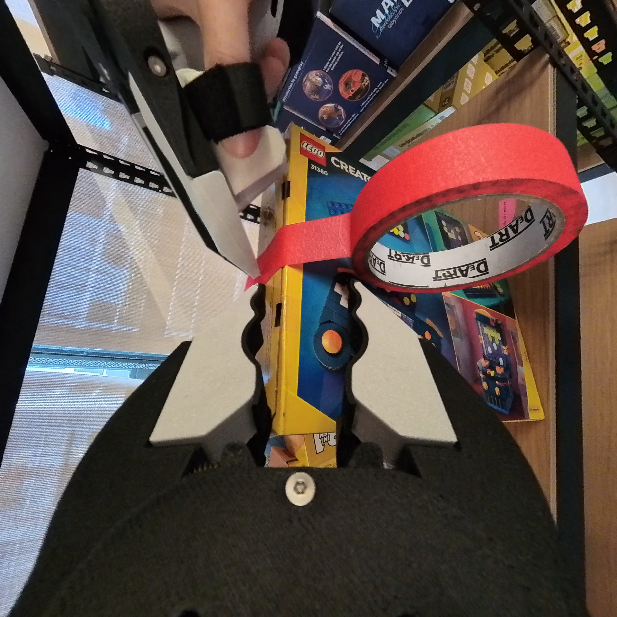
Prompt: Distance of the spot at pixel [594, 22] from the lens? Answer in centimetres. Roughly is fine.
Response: about 37 cm

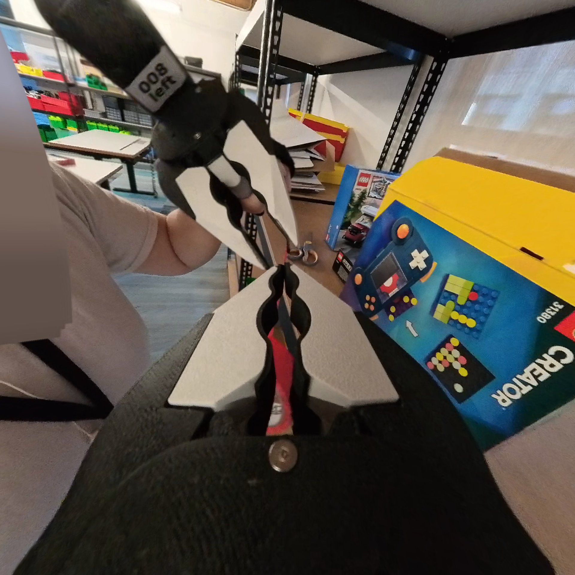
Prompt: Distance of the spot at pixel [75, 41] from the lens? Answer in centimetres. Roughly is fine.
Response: about 13 cm

